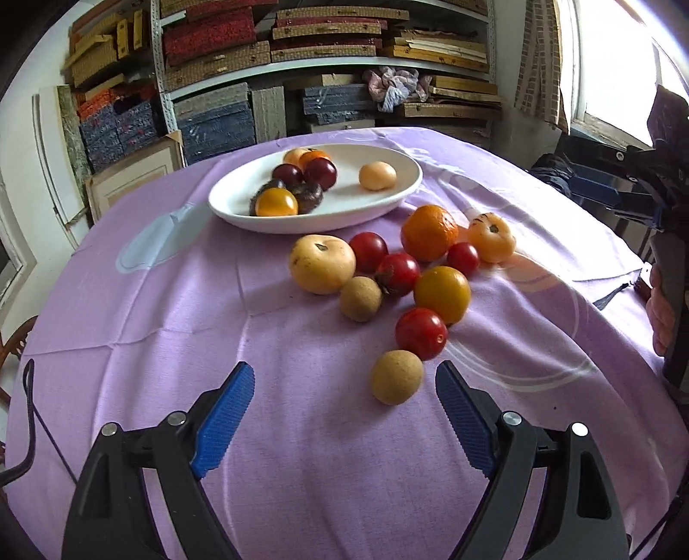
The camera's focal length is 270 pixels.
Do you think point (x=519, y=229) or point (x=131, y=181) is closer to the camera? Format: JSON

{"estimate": "point (x=519, y=229)"}

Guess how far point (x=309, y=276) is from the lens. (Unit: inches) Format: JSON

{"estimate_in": 6.7}

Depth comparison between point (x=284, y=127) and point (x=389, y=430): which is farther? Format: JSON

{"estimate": "point (x=284, y=127)"}

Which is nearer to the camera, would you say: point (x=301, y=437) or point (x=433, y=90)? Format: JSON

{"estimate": "point (x=301, y=437)"}

